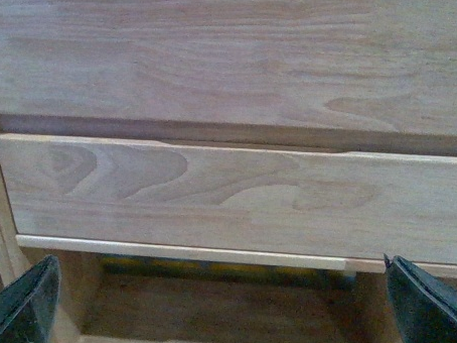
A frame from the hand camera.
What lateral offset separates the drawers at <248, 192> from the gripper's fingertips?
It's 55 mm to the right.
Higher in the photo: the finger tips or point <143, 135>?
Point <143, 135> is higher in the photo.
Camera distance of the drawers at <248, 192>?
Somewhere near 421 mm.
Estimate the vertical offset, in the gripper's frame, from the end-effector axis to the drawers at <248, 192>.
Shift 152 mm down.
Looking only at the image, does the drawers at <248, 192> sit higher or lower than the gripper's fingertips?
The drawers at <248, 192> is higher in the image.
